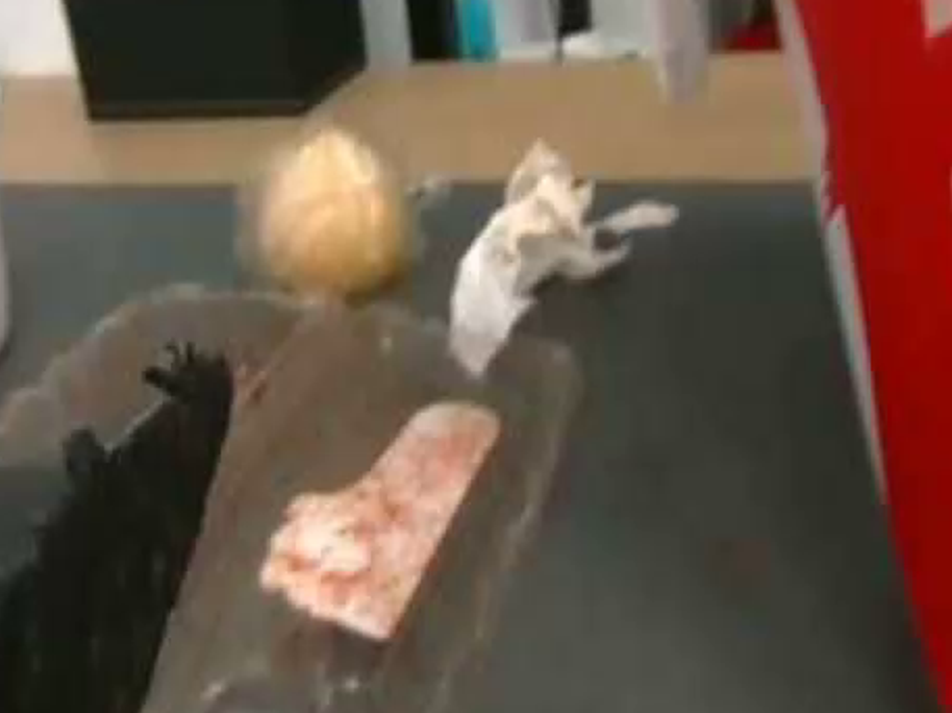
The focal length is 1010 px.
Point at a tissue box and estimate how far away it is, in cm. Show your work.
Pixel: (207, 30)
Edges: (72, 34), (359, 11)
Apparent span = √((359 - 72)² + (34 - 11)²) = 288 px
Physical span ≈ 23.1 cm
Distance from the camera = focal length · physical span / apparent span = 1010 · 23.1 / 288 = 81.0 cm
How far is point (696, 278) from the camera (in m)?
0.50
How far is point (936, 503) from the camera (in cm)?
23.1
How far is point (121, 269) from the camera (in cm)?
58.2
